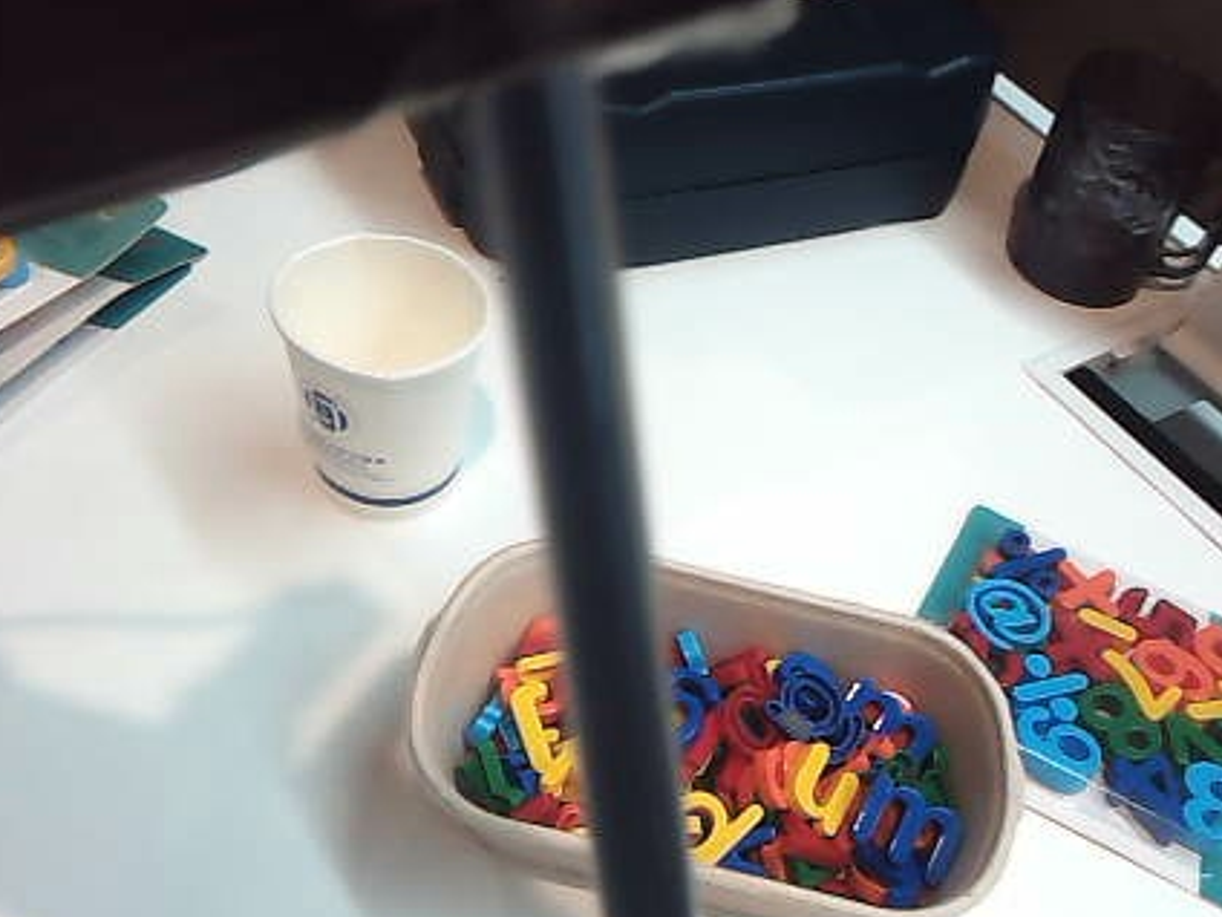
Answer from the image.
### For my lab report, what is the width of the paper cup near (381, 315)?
5.8 cm, roughly.

